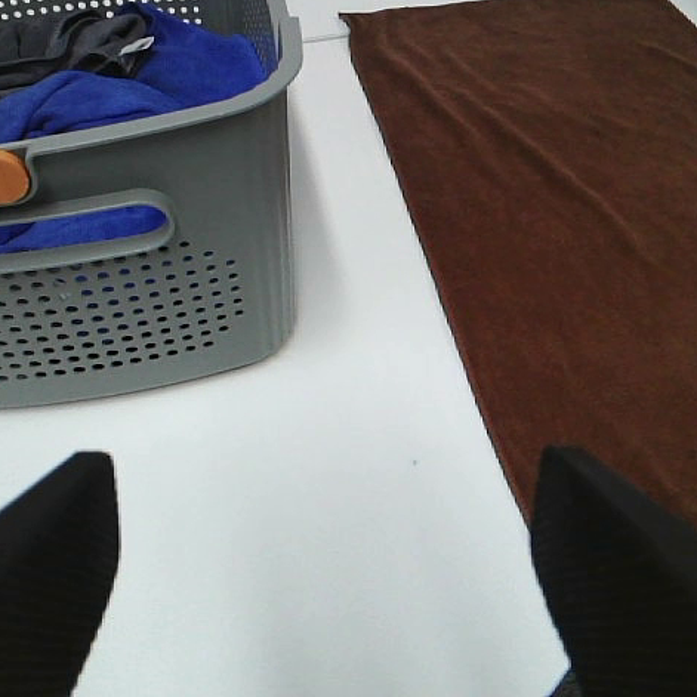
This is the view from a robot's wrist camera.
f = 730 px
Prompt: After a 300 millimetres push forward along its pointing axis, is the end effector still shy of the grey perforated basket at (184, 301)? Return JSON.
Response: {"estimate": false}

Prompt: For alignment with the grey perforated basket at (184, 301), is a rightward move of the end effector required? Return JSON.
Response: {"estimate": false}

